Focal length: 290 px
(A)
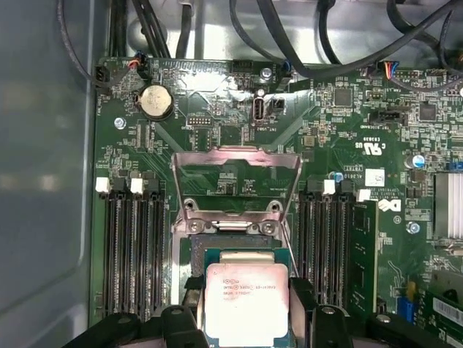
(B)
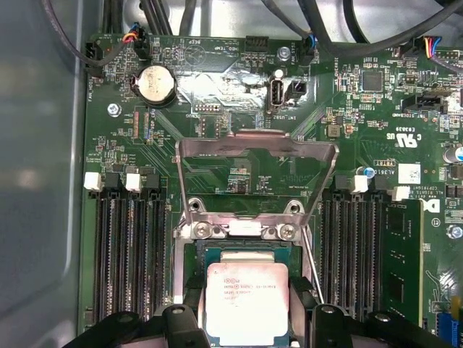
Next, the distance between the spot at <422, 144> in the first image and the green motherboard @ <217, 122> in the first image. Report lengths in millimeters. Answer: 139
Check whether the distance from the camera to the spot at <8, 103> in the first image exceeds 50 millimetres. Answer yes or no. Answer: Yes
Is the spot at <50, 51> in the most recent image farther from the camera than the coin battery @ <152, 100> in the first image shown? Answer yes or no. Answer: No
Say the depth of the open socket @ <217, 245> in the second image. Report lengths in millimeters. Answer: 153
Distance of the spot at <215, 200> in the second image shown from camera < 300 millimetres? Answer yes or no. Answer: Yes
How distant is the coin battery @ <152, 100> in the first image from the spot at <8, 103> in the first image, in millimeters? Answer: 81
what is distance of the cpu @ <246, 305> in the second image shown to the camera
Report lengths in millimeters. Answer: 145
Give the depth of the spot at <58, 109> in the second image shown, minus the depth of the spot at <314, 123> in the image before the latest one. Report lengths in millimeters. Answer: -54
